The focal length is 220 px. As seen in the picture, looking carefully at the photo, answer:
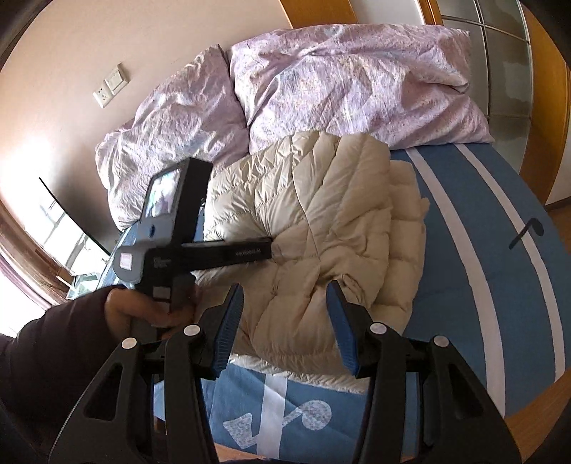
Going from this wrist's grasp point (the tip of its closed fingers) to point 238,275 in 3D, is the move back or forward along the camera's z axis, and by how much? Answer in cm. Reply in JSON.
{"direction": "forward", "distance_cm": 6.8}

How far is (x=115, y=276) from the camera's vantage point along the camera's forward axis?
0.518m

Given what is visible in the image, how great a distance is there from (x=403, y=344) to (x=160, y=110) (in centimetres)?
65.5

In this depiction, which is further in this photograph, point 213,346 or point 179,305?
point 179,305

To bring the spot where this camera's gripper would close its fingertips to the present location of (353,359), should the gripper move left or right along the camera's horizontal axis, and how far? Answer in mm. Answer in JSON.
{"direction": "right", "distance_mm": 22}

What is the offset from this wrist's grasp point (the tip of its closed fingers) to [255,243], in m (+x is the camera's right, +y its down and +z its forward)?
(-0.027, -0.027, 0.067)

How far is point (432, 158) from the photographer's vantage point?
35.4 cm

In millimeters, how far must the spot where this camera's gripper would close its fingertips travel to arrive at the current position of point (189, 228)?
94

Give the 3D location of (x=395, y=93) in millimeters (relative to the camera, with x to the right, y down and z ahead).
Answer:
(202, -253, 306)

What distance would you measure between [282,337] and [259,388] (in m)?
0.159

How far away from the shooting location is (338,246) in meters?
0.138

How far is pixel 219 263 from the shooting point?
172mm

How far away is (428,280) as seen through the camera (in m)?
0.230

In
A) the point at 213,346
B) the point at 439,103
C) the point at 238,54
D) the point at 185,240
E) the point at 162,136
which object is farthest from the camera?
the point at 162,136

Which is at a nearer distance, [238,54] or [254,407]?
[254,407]

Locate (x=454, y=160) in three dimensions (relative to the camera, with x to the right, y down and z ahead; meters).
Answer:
(0.342, -0.146, 0.328)

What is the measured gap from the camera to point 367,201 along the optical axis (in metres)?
0.140

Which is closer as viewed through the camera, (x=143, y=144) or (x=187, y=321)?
(x=187, y=321)

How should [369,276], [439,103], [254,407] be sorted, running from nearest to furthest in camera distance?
[369,276], [254,407], [439,103]

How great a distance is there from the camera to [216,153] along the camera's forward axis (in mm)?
505

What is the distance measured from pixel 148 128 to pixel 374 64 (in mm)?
572

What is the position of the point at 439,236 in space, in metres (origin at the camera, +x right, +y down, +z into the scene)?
(0.220, 0.005, 0.257)

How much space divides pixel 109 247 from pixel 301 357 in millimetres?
1345

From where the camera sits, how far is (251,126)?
496 millimetres

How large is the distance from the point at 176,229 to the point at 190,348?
0.113 meters

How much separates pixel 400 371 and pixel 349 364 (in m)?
0.020

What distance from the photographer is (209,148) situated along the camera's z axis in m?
0.513
